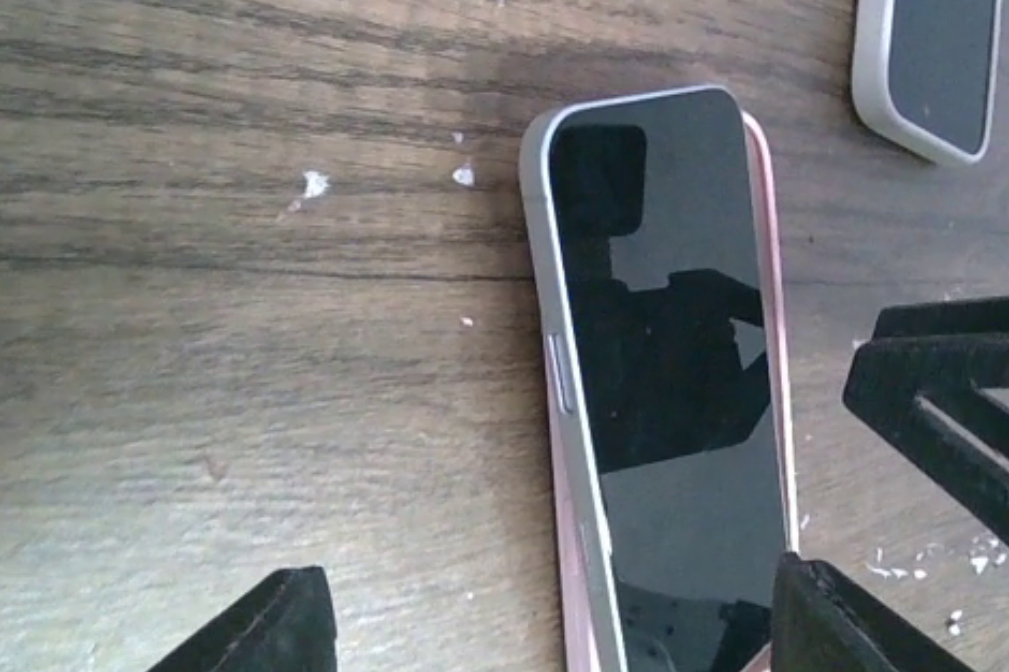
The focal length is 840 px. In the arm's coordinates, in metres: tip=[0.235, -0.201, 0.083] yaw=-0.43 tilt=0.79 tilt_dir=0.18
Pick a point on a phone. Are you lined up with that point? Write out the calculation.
Phone: at (651, 213)
Where the gripper would land if lowered straight down: (288, 495)
Gap right in the image ≈ 0.073 m
Gap up in the image ≈ 0.053 m
Image right, in the arm's axes = (cos(yaw), sin(yaw)) = (cos(-0.43), sin(-0.43)) = (0.909, -0.417)
Image up, in the arm's axes = (-sin(yaw), cos(yaw)) = (0.417, 0.909)
Move = gap right × image right + gap up × image up = 0.073 × (0.909, -0.417) + 0.053 × (0.417, 0.909) = (0.088, 0.018) m
New position = tip + move = (0.235, -0.201) + (0.088, 0.018) = (0.323, -0.183) m
Length of the move = √(0.088² + 0.018²) = 0.090 m
Lined up (within 0.02 m)? 0.090 ≥ 0.02, so no
